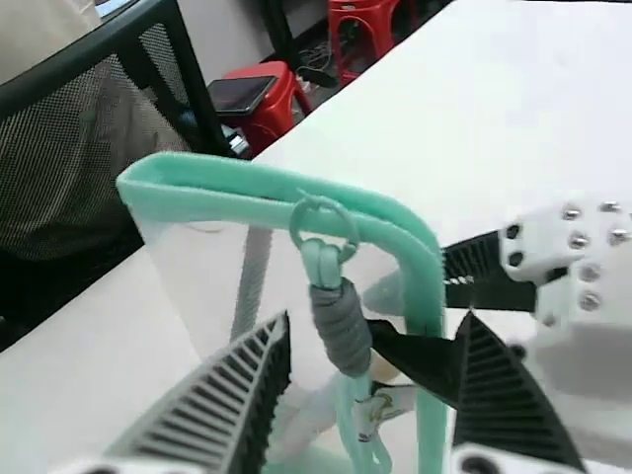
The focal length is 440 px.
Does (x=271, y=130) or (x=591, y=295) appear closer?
(x=591, y=295)

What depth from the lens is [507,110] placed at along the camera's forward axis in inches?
19.01

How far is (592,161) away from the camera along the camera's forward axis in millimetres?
398

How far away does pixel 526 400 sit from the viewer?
3.37 inches

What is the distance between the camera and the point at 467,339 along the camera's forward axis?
0.355 feet

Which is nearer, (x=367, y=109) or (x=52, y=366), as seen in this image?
(x=52, y=366)

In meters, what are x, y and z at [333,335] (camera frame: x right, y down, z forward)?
(0.005, 0.028, 0.130)

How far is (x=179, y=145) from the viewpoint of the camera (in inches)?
28.39

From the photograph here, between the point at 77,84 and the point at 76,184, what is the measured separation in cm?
14.4

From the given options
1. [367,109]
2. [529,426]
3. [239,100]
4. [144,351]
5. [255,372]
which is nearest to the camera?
[529,426]

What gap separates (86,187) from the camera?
64.3cm

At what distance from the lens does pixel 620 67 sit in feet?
1.55

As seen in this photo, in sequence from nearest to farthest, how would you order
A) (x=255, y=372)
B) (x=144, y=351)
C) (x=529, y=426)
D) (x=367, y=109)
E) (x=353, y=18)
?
(x=529, y=426) → (x=255, y=372) → (x=144, y=351) → (x=367, y=109) → (x=353, y=18)

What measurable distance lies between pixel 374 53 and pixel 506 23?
1.39 m

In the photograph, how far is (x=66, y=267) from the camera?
0.72 meters

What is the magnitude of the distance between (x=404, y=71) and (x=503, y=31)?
13.9 centimetres

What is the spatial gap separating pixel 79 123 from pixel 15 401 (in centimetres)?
34.5

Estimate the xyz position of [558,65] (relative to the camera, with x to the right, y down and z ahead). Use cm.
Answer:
(27.5, -19.7, 50.9)

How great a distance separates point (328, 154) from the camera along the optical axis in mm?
527

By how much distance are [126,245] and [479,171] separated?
57.3 centimetres

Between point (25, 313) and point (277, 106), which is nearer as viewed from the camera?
point (25, 313)

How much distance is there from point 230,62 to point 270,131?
3.181ft

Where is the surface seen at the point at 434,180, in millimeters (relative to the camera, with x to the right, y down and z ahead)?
(117, -58, 444)
